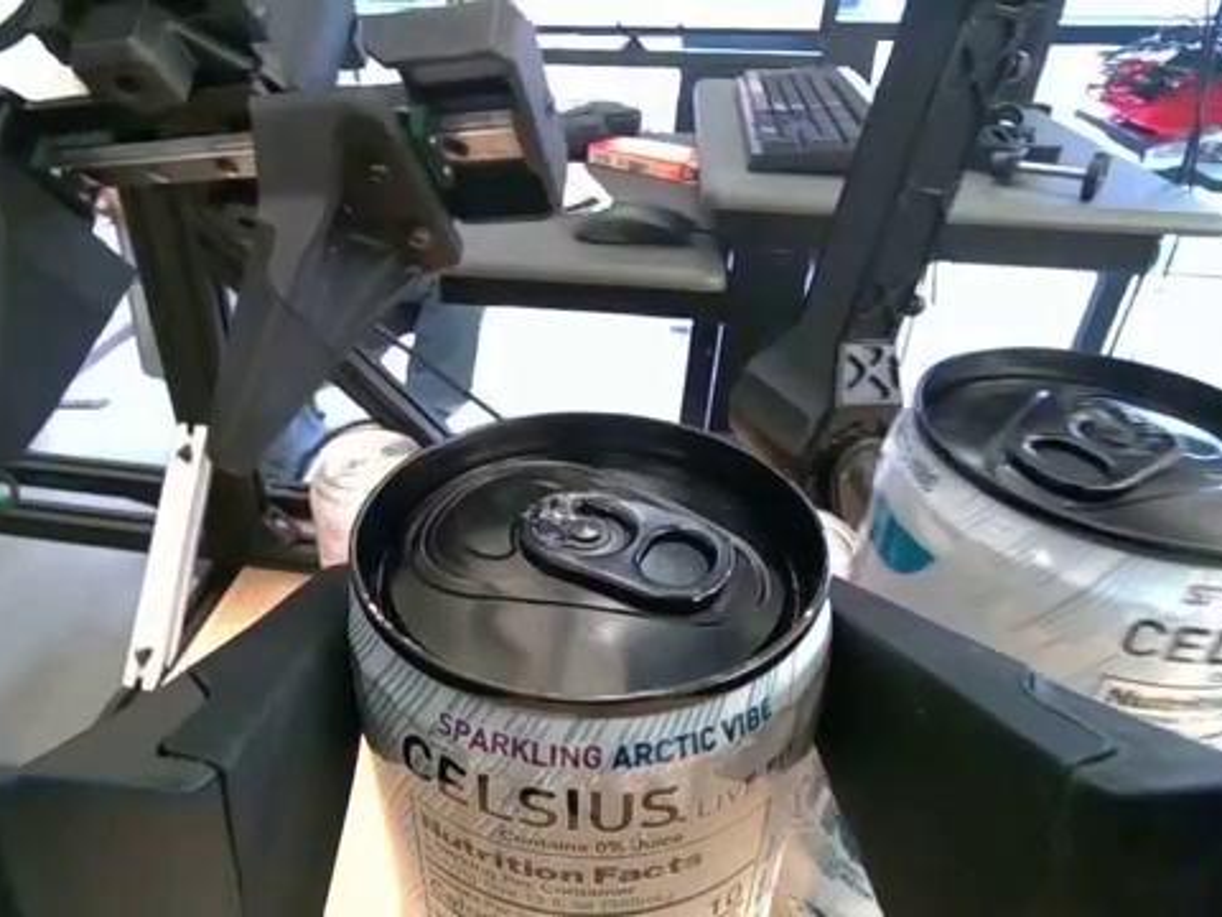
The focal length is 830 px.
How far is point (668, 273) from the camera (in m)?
0.818
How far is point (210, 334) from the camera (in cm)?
45.4
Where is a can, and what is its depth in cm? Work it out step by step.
Pixel: (589, 622)
Opposite edges: (357, 666), (823, 666)
Size in pixels = 823 - 357 = 466 px
Physical size ~ 4.8 cm
Depth = focal length * physical size / size in pixels = 830 * 4.8 / 466 = 8.5 cm
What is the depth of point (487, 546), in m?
0.096
